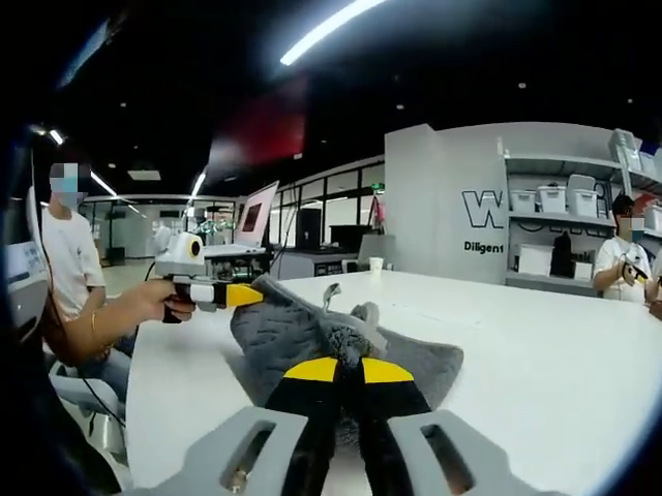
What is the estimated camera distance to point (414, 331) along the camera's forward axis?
0.387 metres

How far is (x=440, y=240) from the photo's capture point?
2.927 metres

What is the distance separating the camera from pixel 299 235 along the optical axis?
3.161 m

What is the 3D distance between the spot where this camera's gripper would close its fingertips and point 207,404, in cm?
18.5

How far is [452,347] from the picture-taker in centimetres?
26.7

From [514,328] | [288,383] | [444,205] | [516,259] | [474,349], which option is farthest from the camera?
[444,205]

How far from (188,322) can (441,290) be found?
78.7 centimetres

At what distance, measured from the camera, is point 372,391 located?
0.236 feet

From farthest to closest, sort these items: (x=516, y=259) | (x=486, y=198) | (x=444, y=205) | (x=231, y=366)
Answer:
(x=444, y=205), (x=486, y=198), (x=516, y=259), (x=231, y=366)

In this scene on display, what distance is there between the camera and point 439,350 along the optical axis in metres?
0.271

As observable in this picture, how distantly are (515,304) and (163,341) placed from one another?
0.889 metres

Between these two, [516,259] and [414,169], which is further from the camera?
[414,169]

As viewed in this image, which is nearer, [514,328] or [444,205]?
[514,328]

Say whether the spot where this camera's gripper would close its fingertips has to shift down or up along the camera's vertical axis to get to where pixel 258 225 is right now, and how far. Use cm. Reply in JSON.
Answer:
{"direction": "up", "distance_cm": 16.9}

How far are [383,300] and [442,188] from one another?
113.49 inches

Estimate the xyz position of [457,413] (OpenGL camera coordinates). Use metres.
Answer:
(0.122, -0.164, -0.157)

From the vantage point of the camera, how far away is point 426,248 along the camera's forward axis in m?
2.949

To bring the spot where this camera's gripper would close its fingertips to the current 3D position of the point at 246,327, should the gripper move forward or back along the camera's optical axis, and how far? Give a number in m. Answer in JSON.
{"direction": "forward", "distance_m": 0.105}

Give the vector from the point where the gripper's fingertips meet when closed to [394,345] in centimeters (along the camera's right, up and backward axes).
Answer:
(7.3, -8.3, -18.3)

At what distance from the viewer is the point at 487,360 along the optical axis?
250 mm

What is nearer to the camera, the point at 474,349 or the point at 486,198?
the point at 474,349

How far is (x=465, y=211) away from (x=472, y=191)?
1.029ft

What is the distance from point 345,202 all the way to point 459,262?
9.635 feet

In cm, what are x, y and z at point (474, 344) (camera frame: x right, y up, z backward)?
(23.6, -15.6, -30.8)

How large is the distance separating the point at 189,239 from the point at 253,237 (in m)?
0.508

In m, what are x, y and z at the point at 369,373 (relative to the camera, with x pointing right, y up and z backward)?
(0.013, -0.052, -0.086)

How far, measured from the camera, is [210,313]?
41.9 cm
